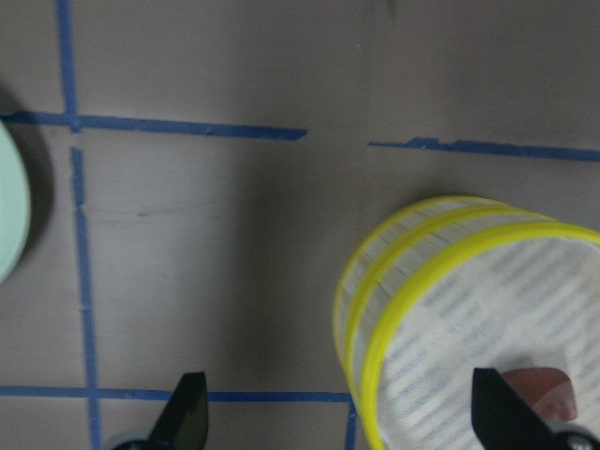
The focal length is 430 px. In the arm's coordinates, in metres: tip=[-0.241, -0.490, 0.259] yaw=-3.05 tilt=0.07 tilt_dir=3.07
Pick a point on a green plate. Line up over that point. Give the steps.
Green plate: pixel (15, 201)
Spot straight below the gripper: (298, 251)
Offset right in the picture ≈ -0.252 m
Offset up in the picture ≈ 0.057 m
Picture right, in the arm's axes = (cos(yaw), sin(yaw)) = (cos(-3.05), sin(-3.05)) = (-0.996, -0.091)
Picture up, in the arm's axes = (-sin(yaw), cos(yaw)) = (0.091, -0.996)
Move = offset right × picture right + offset up × picture up = -0.252 × (-0.996, -0.091) + 0.057 × (0.091, -0.996) = (0.256, -0.034) m
Target = tip + move = (-0.241, -0.490) + (0.256, -0.034) = (0.015, -0.524) m
Length of the move = √(0.256² + (-0.034)²) = 0.258 m
Lined up before moving (within 0.02 m)? 0.258 ≥ 0.02, so no
